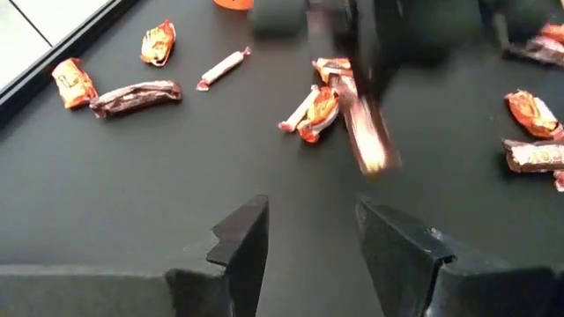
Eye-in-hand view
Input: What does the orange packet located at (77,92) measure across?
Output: ~3.8 centimeters.
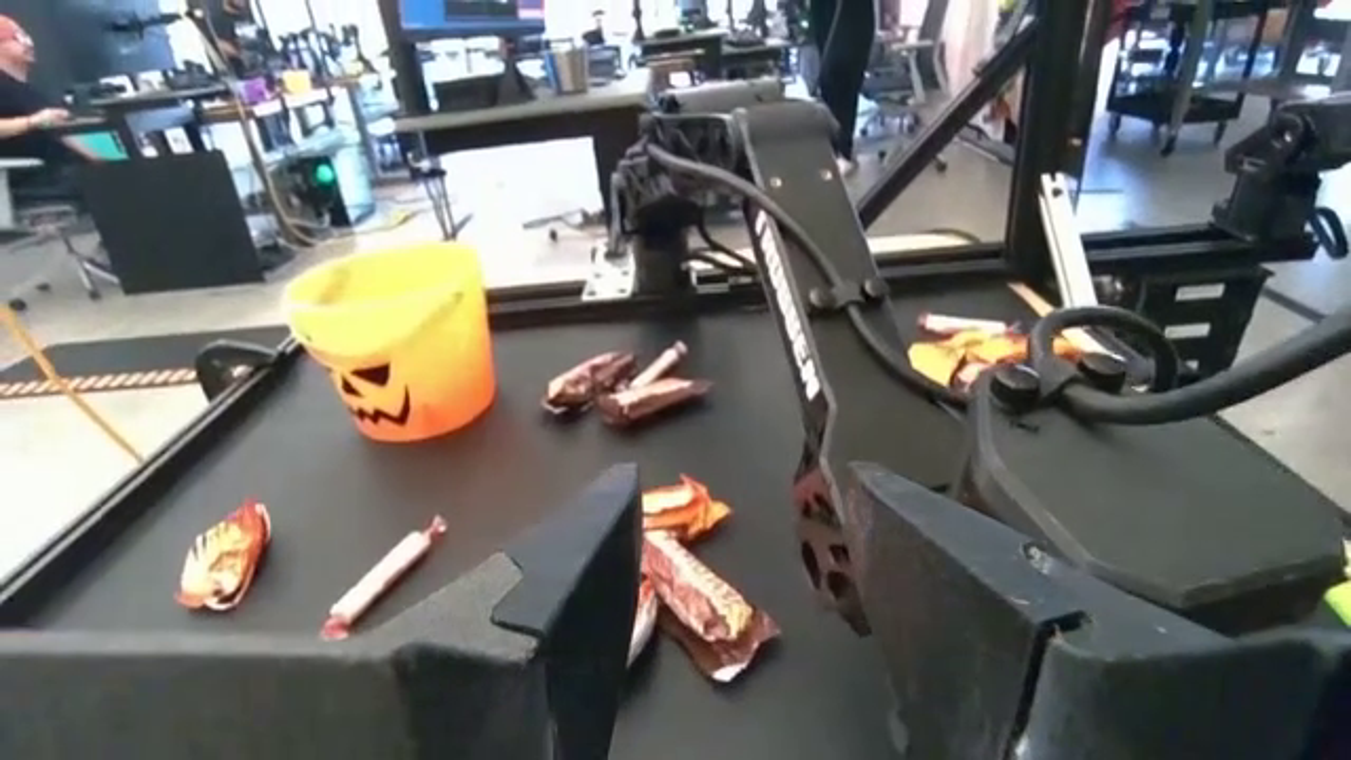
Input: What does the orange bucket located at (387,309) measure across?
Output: ~12.0 centimeters.
